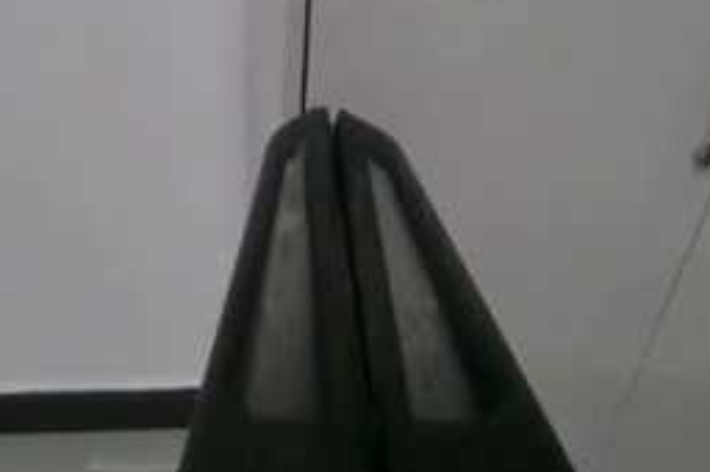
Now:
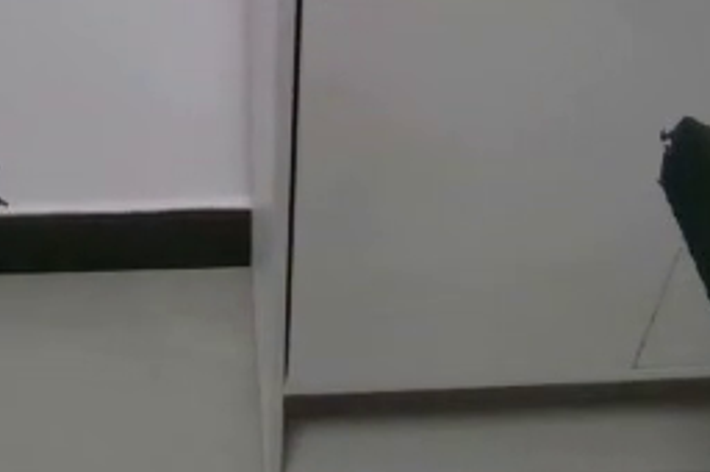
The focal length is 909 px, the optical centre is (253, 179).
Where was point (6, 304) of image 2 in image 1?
[45, 459]
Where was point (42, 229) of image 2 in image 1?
[76, 401]
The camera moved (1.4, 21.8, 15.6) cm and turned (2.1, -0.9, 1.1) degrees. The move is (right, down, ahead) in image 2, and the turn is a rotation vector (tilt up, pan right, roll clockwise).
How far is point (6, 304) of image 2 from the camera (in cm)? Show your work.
In image 1: (45, 459)
Lens distortion: small
With the camera's turn undone = (45, 459) rotated by (-2.1, 0.9, -1.1) degrees = (63, 499)
Parallax in y = 499 - 304 = 195 px
Pixels from centre = 499 - 179 = 320 px
Depth = (focal length · move down - pixels from centre · move ahead) / parallax = (909 · 21.8 - 320 · 15.6) / 195 = (19816.2 - 4992) / 195 = 14824.2 / 195 = 76.0 cm
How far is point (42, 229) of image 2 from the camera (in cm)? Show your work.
In image 1: (76, 401)
Lens distortion: small
With the camera's turn undone = (76, 401) rotated by (-2.1, 0.9, -1.1) degrees = (94, 439)
Parallax in y = 439 - 229 = 210 px
Pixels from centre = 439 - 179 = 260 px
Depth = (focal length · move down - pixels from centre · move ahead) / parallax = (909 · 21.8 - 260 · 15.6) / 210 = (19816.2 - 4056) / 210 = 15760.2 / 210 = 75.0 cm
